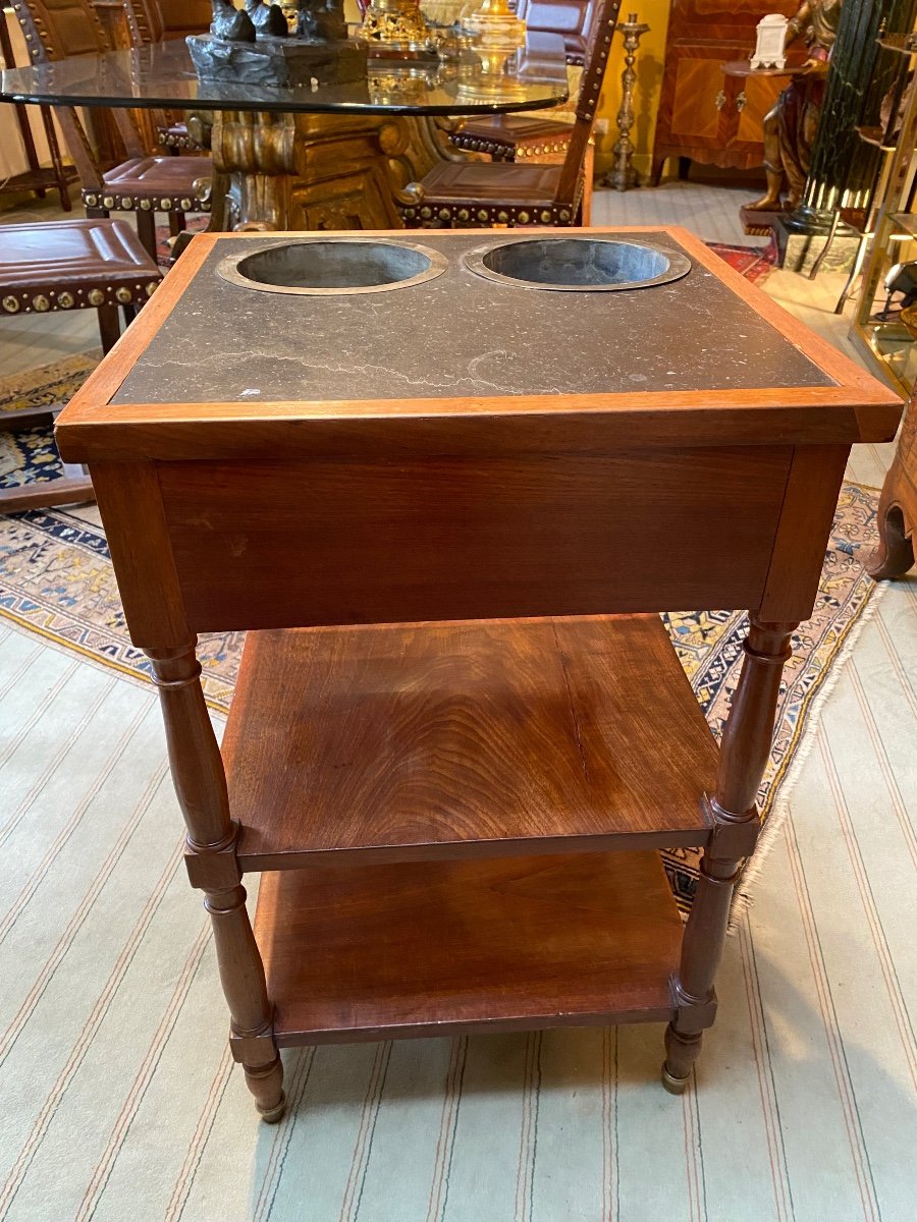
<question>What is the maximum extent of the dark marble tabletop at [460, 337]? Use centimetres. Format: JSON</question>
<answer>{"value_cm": 48.2}</answer>
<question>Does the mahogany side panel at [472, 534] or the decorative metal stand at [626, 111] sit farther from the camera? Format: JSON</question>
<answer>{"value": "decorative metal stand"}</answer>
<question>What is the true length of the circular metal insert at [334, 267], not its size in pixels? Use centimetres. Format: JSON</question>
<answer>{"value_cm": 20.8}</answer>
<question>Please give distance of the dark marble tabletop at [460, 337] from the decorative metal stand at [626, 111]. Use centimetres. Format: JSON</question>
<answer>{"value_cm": 415.1}</answer>
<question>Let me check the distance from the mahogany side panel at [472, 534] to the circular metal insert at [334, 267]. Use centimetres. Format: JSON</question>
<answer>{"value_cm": 41.2}</answer>
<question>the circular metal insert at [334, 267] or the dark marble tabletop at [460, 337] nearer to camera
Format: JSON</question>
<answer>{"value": "dark marble tabletop"}</answer>
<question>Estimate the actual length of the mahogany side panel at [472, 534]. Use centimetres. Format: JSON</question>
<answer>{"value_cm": 40.7}</answer>
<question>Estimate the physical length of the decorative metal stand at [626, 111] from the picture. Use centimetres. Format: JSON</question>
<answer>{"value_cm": 67.2}</answer>
